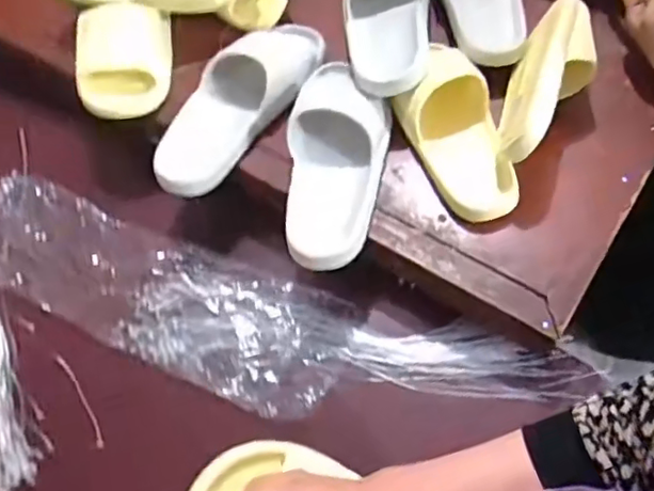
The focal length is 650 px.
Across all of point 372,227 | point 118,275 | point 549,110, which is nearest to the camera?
point 549,110

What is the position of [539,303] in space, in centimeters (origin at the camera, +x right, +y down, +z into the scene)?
(21.2, 5.9, 62.3)

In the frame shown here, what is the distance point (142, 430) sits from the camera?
71.4 centimetres

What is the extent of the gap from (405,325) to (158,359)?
267 millimetres

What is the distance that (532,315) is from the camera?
620mm

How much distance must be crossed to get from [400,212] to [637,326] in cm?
87.0

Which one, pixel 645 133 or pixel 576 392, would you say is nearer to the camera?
pixel 576 392

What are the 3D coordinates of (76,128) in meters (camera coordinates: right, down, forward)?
(-0.329, -0.159, 0.932)

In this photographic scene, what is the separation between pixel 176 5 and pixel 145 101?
12.3cm

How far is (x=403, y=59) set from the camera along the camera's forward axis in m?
0.702

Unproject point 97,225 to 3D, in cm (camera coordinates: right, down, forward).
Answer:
(-26.7, -2.5, 83.0)

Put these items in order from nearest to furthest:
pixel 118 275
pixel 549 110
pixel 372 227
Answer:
pixel 549 110, pixel 372 227, pixel 118 275

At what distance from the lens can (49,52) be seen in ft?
3.070

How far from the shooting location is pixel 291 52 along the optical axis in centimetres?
79.8

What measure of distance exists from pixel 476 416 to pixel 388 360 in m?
0.110

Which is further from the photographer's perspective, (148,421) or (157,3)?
(157,3)

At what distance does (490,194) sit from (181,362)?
375mm

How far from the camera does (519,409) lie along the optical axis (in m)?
0.675

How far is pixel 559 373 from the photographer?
651 mm

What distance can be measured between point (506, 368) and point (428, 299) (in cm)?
11.4

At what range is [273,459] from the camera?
1.851 feet

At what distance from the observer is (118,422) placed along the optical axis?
2.375ft

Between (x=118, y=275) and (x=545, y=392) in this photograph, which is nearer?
(x=545, y=392)
